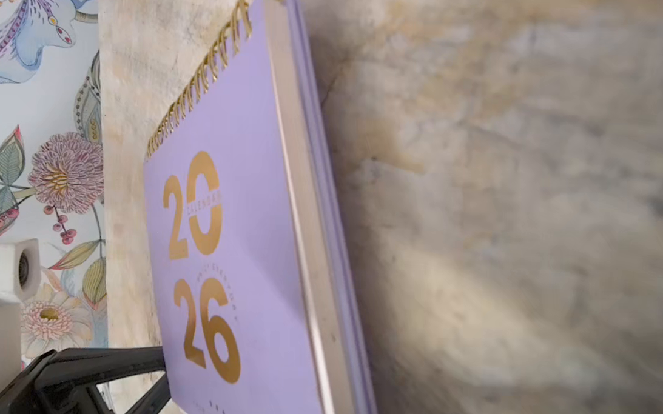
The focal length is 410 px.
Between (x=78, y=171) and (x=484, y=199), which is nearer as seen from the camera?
(x=484, y=199)

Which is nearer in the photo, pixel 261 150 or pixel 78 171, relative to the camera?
pixel 261 150

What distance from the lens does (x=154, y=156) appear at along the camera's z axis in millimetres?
175

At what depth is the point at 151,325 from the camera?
0.28m

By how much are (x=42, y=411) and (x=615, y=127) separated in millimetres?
233

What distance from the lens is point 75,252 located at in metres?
0.43

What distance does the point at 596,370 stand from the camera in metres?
0.08

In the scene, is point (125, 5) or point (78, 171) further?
point (78, 171)

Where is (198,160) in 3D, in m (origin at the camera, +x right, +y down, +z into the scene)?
(-0.047, -0.015, 0.137)

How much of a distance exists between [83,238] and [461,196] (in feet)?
1.55

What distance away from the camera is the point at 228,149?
0.12 m

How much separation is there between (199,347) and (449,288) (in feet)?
0.34

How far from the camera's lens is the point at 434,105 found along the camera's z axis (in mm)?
94

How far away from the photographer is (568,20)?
0.08m

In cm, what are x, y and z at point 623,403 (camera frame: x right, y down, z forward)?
(4.4, 2.9, 7.5)

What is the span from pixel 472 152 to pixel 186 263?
112mm

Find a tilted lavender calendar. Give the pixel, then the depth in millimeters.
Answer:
(233, 274), 124 millimeters

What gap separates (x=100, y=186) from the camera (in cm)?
42.6
